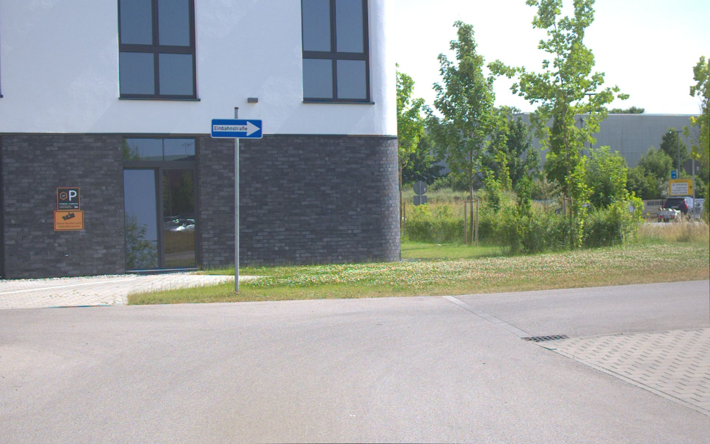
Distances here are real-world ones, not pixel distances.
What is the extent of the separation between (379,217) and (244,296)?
31.5 ft

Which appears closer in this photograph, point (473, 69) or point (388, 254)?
point (388, 254)

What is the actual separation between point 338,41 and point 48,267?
324 inches

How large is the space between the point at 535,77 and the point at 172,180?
10.1 meters

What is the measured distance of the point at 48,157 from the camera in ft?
83.2

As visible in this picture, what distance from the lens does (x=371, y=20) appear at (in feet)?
94.8

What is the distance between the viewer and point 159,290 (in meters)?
21.2

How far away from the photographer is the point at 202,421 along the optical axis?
29.4ft

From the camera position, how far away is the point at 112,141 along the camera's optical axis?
1021 inches

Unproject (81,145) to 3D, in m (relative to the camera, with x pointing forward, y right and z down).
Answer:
(25.68, -5.49, -1.45)

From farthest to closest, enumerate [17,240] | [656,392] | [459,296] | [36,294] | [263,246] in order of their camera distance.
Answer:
[263,246] > [17,240] > [36,294] > [459,296] > [656,392]

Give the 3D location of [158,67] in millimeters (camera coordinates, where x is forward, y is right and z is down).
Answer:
(26781, -4113, -3143)

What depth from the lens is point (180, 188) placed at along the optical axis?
27.0m

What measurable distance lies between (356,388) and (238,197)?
16886 mm

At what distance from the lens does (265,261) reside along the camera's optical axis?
27.3m

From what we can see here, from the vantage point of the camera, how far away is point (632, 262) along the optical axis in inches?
947

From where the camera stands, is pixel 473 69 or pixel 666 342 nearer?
pixel 666 342

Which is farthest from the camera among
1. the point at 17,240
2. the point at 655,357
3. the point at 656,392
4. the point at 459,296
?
the point at 17,240

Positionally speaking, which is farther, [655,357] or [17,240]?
[17,240]

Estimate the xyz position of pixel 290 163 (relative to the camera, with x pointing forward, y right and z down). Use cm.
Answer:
(2761, -137, -117)

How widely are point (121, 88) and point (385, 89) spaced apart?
608cm

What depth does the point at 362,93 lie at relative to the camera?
2887cm

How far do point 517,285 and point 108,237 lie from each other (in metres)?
9.32
